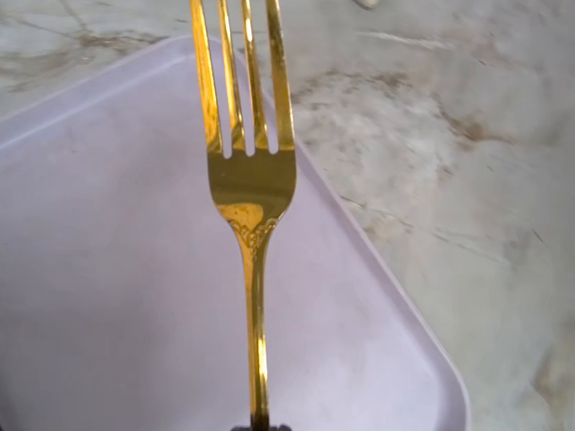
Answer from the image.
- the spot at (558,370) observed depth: 19cm.
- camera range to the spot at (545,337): 20cm.
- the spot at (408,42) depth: 25cm.
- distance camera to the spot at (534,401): 19cm.
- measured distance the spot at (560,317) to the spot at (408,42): 18cm.
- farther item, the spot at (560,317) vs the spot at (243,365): The spot at (560,317).
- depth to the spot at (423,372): 18cm.
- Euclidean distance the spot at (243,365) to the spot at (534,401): 16cm.
